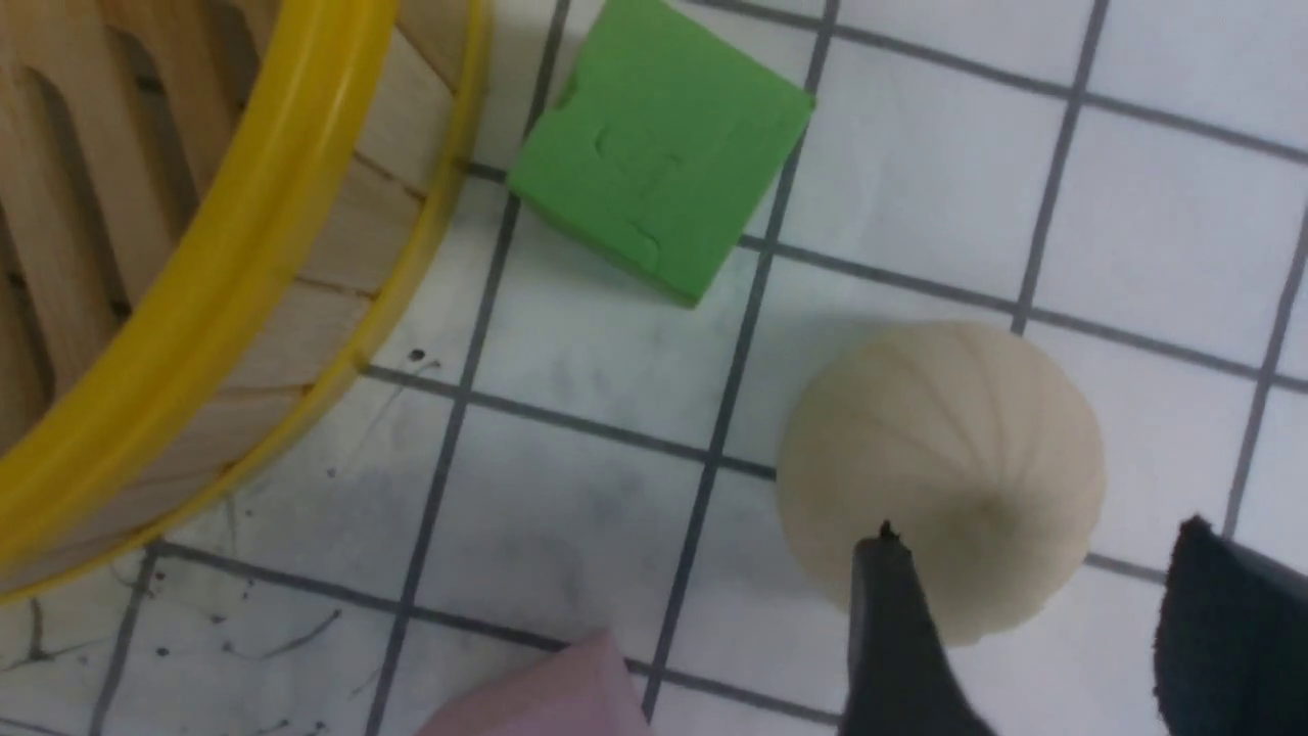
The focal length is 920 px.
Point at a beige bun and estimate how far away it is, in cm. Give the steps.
Location: (941, 451)
Edge pixels: (785, 428), (1096, 524)
Apparent span = √((1096 - 785)² + (524 - 428)²) = 325 px
Real span ≈ 5.1 cm
Depth = focal length × real span / apparent span = 920 × 5.1 / 325 = 14.4 cm
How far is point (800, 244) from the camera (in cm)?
17.5
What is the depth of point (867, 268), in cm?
17.5
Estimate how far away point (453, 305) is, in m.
0.176
